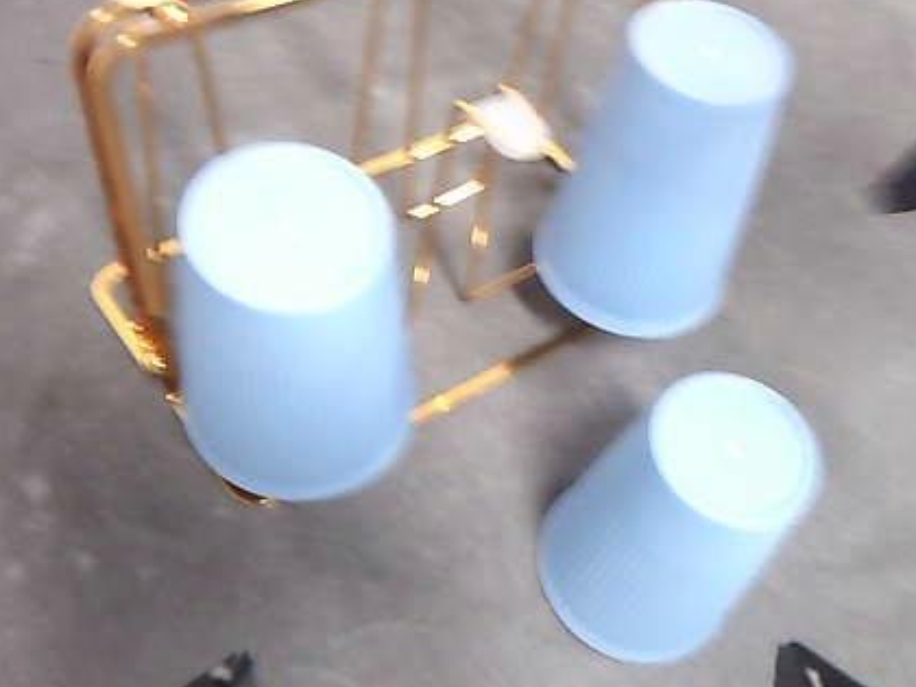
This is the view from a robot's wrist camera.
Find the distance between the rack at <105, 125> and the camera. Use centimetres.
It's 28.1 centimetres away.

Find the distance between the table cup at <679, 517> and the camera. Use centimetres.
It's 30.6 centimetres away.

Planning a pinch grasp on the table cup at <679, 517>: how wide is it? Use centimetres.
6.8 centimetres

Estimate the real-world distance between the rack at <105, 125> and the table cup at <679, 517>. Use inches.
Estimated: 8.0 inches.

